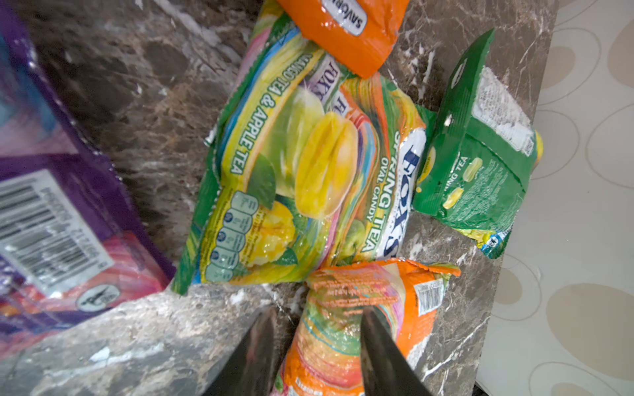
Would it be a mistake to describe the orange packet at (x=342, y=326) as being to the left of the green packet at (x=480, y=154) in this photo? No.
Does reaching the orange packet at (x=342, y=326) with the camera take a longer move than reaching the green packet at (x=480, y=154)? No.
If the green packet at (x=480, y=154) tows the yellow-green packet at (x=291, y=172) behind it, which way is the pair heading in the image, left or right? Right.
In a camera coordinate system whose z axis points into the scene, would the yellow-green packet at (x=291, y=172) sit at a higher z than the green packet at (x=480, y=154)? No.
